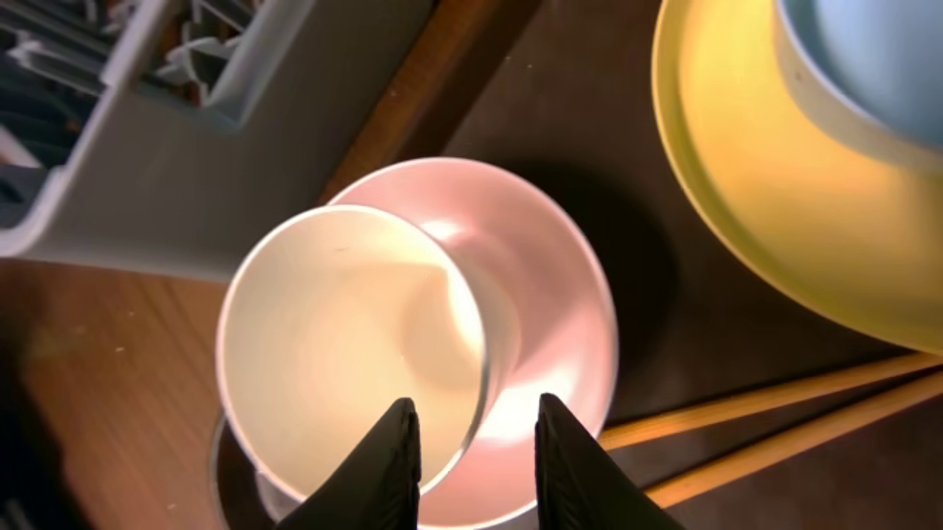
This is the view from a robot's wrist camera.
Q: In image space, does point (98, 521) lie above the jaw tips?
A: No.
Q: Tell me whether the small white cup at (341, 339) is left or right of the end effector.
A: Left, as far as I can tell.
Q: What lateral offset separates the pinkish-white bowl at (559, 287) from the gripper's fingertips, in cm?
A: 3.2 cm to the right, approximately.
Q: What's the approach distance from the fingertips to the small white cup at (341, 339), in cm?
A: Roughly 6.4 cm ahead of the tips.
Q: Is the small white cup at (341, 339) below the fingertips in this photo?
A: No.
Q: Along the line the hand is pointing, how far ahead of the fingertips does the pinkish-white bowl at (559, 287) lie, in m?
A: Around 0.078 m to go.
